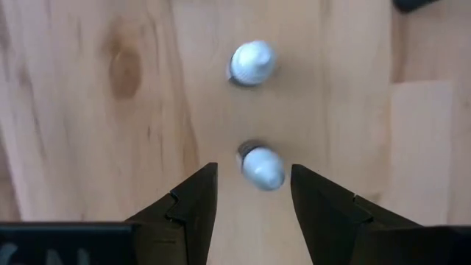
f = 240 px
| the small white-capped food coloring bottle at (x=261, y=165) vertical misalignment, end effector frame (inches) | up: 0.3 |
